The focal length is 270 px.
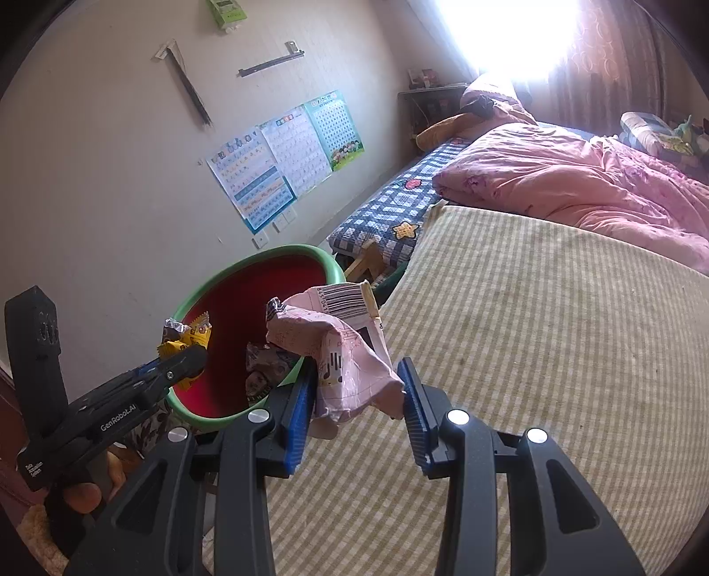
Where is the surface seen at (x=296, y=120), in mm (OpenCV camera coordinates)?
(-392, -1188, 1504)

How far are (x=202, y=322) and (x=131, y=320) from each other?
145.3 cm

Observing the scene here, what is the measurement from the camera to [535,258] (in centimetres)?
25.5

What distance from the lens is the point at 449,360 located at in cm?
22.0

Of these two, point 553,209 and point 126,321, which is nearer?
point 553,209

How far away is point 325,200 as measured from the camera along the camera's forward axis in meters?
1.92

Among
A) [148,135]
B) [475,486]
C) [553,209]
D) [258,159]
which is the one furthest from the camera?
[258,159]

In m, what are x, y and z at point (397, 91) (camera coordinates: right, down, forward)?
(0.408, -2.020, 2.064)

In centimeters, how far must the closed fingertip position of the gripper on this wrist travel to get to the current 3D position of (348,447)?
10.8

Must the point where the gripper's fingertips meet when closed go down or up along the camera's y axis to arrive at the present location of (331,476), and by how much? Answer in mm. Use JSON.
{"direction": "down", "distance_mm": 105}

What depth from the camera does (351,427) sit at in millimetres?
209

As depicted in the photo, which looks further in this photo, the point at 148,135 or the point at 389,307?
the point at 148,135

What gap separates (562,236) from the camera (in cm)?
25.9

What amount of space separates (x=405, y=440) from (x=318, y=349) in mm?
129

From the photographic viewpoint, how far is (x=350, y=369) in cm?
9.7

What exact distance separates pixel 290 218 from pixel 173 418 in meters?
1.41

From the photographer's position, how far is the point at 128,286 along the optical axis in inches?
42.59

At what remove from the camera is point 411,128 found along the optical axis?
2362 millimetres

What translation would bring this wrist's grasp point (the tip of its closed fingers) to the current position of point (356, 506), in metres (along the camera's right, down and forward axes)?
(0.000, 0.119, 0.033)

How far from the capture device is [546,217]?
0.66m

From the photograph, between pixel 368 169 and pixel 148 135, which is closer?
pixel 148 135

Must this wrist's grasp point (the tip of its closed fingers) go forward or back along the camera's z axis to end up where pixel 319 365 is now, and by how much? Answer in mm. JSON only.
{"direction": "back", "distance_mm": 27}

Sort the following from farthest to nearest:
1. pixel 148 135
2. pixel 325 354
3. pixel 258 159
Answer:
pixel 258 159 > pixel 148 135 > pixel 325 354

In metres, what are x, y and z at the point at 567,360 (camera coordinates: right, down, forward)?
(0.181, 0.052, 0.176)

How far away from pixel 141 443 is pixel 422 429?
3.712 ft

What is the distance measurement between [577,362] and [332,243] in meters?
0.95

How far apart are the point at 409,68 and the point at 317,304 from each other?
310.8 cm
